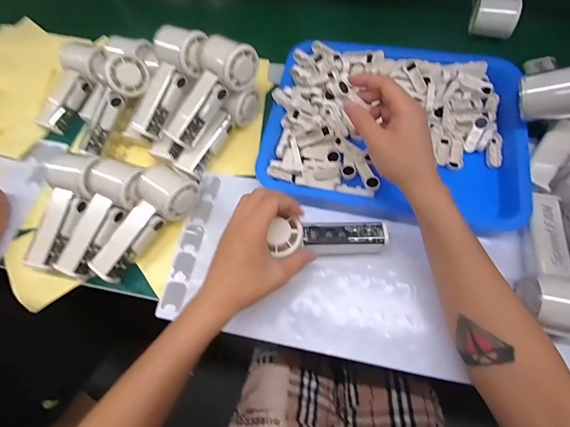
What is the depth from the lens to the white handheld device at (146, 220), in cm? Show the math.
Opposite edges: (178, 170), (113, 282)
Real size parallel to the image plane ≈ 16.1 cm
Size in the image = √((178 - 113)² + (282 - 170)²) = 129 px
Focal length ≈ 330 px
Depth = focal length · real size / size in the image = 330 · 16.1 / 129 = 41.2 cm
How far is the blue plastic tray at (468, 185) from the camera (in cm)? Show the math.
Opposite edges: (268, 110), (530, 153)
Real size parallel to the image plane ≈ 36.1 cm
Size in the image = √((530 - 268)² + (153 - 110)²) = 266 px
Depth = focal length · real size / size in the image = 330 · 36.1 / 266 = 44.8 cm
